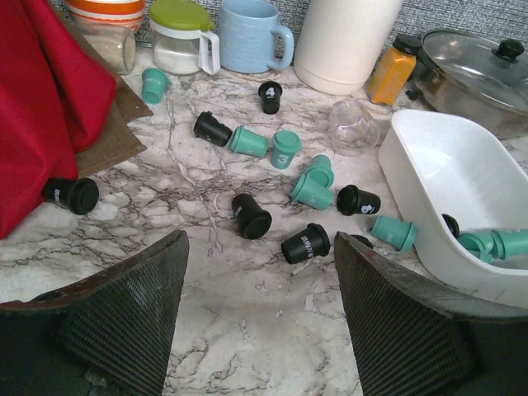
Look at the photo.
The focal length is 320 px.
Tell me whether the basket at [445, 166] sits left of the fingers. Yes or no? No.
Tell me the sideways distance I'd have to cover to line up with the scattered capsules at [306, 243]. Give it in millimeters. 48 to the right
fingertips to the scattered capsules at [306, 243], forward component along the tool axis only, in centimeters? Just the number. 8.5
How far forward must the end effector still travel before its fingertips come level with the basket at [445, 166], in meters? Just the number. 0.265
